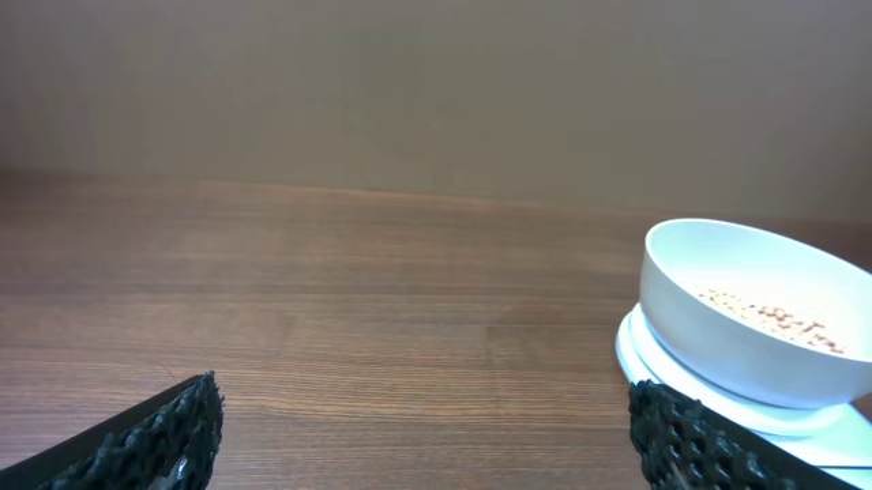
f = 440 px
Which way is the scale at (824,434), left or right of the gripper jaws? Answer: The answer is right.
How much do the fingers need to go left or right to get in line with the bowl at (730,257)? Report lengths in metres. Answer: Maybe 0.25m right.
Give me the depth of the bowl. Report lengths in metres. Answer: 0.37m from the camera.
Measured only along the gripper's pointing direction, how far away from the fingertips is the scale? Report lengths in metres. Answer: 0.13m along the approach axis.
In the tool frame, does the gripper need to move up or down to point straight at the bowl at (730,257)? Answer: Shift down.
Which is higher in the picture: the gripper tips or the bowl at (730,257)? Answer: The bowl at (730,257) is higher in the picture.
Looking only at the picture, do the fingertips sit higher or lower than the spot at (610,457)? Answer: The fingertips are higher in the picture.
